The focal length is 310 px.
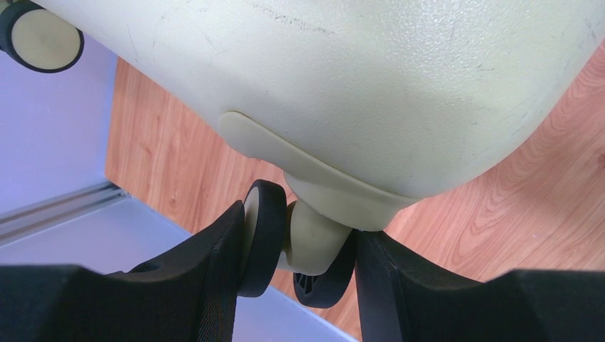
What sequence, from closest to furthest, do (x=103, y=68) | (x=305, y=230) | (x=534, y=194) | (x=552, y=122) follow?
(x=305, y=230) → (x=552, y=122) → (x=534, y=194) → (x=103, y=68)

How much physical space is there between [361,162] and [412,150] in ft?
0.044

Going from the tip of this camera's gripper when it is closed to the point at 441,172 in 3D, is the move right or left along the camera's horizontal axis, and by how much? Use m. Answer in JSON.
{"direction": "right", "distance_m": 0.037}

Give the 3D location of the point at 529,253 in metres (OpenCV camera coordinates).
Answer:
(0.233, 0.083, 0.321)

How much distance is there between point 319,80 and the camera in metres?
0.073

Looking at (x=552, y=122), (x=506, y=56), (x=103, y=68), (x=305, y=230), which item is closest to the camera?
(x=506, y=56)

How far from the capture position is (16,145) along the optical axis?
0.390 m

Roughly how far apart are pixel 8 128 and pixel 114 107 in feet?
0.442

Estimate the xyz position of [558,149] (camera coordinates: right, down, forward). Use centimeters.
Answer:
(23.6, -2.4, 28.7)

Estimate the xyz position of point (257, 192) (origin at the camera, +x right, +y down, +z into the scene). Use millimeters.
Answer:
(-20, 7, 126)

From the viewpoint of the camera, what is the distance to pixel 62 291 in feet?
0.122

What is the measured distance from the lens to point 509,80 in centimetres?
7.0

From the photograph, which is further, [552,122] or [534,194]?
[534,194]

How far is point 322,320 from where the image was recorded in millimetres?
463

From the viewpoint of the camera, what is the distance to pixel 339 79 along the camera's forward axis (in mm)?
72

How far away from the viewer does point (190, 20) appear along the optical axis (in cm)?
7.6

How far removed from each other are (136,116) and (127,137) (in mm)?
43

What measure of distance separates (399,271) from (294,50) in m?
0.061

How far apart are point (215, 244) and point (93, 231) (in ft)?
1.681

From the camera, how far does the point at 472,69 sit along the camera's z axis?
6.9 centimetres

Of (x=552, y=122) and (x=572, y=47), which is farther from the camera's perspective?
(x=552, y=122)

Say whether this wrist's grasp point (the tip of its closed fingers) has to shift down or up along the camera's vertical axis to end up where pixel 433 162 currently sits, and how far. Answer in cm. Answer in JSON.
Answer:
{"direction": "up", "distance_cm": 2.2}

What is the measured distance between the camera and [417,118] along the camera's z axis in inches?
2.92

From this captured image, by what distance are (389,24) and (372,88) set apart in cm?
1.4

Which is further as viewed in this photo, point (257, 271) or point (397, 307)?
point (257, 271)

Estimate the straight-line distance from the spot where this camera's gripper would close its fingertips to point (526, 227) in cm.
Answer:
28.3

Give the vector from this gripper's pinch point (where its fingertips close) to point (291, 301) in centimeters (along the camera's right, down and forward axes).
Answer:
(-2.5, 17.9, 32.8)
